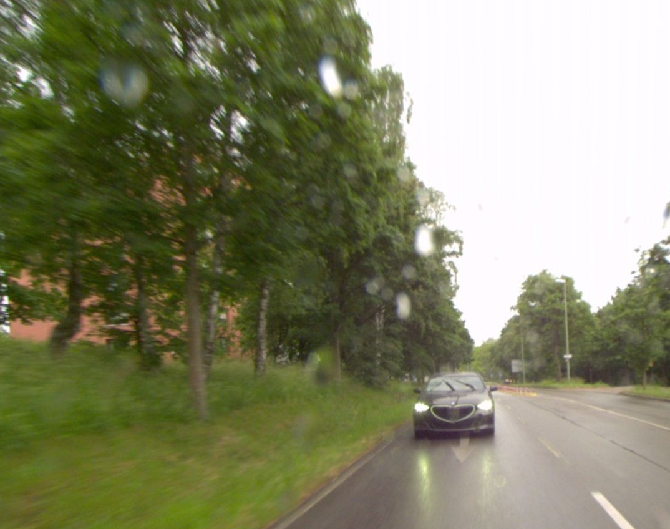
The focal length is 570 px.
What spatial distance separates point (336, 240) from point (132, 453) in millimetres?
5680

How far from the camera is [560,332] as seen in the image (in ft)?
160

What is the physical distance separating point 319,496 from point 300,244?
6049mm

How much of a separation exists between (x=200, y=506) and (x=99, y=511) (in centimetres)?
131

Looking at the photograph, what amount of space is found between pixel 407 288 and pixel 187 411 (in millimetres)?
14312

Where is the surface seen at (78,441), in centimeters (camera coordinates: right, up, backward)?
(-351, -260, -904)

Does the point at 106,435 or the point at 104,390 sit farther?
the point at 104,390

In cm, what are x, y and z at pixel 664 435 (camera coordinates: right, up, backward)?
(741, -373, -1112)

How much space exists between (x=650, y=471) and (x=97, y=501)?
744 centimetres

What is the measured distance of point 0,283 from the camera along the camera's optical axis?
34.5m

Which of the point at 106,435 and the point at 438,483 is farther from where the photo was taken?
the point at 106,435

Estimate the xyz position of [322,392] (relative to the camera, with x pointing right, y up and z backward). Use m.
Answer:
(-0.33, -4.57, -20.86)

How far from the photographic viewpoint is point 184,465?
9.57 m

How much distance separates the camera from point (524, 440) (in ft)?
39.2

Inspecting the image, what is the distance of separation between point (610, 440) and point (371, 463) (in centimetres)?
534

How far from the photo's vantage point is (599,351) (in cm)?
5854

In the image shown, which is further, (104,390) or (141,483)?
(104,390)

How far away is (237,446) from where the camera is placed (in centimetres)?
1118

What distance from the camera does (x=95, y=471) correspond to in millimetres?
8237

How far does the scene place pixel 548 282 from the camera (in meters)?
48.7

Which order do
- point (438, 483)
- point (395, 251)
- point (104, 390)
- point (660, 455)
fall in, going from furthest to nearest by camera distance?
point (395, 251) → point (104, 390) → point (660, 455) → point (438, 483)

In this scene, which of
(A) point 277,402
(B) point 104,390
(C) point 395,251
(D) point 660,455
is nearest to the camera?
(D) point 660,455

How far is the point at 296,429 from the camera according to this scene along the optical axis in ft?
48.5
